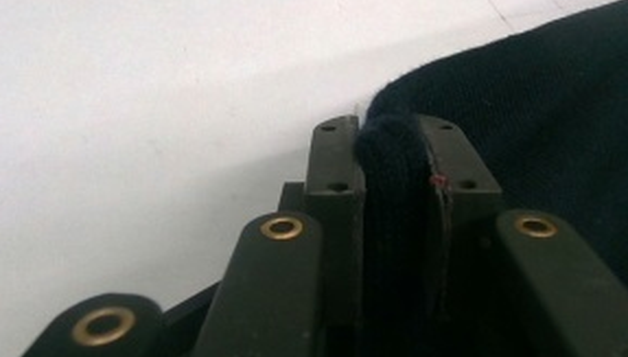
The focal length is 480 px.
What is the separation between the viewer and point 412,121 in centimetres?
10.6

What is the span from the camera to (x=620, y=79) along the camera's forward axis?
153 millimetres

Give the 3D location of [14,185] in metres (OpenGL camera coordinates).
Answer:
(-0.065, -0.002, -0.110)

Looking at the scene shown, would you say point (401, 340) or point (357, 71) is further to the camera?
point (357, 71)

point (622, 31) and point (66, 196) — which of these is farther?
point (622, 31)

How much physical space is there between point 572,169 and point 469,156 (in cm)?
5.5

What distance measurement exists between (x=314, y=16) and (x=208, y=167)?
0.066m

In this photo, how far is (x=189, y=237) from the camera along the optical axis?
0.109 meters

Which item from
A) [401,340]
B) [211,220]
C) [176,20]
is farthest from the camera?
[176,20]

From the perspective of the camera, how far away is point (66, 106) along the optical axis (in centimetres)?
12.2

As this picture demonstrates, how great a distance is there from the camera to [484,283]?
0.078 meters

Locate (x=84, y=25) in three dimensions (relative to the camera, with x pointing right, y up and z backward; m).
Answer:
(-0.063, 0.042, -0.137)

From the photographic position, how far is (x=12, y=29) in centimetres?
13.2

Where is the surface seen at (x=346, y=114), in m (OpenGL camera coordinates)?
(0.010, 0.018, -0.134)

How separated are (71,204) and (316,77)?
0.234ft

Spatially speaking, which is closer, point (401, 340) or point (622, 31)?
point (401, 340)

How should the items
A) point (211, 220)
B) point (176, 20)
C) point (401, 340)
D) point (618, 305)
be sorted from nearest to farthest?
point (618, 305)
point (401, 340)
point (211, 220)
point (176, 20)

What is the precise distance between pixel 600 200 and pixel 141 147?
0.396 feet

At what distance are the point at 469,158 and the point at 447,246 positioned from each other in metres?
0.020

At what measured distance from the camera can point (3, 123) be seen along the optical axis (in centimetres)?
11.7

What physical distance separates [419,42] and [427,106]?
0.126 ft

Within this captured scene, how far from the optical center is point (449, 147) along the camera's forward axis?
9.6 cm

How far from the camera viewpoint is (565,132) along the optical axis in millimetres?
135
